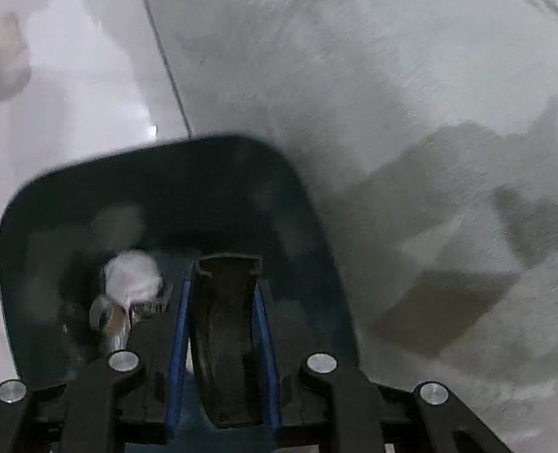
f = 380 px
Checking: how far is the spot at pixel x=88, y=274 from my camera right now? Round it.
Answer:
42 centimeters.
Is the distance from the camera to the spot at pixel x=180, y=123 smaller than the distance from the camera to the spot at pixel x=273, y=239?
Answer:
No.
Which sits further from the lens, the spot at pixel x=475, y=201 or the spot at pixel x=13, y=102?
Answer:
The spot at pixel x=13, y=102.
I want to know how far the spot at pixel x=428, y=374 is from the camera. Round it.
Answer:
19 centimeters.
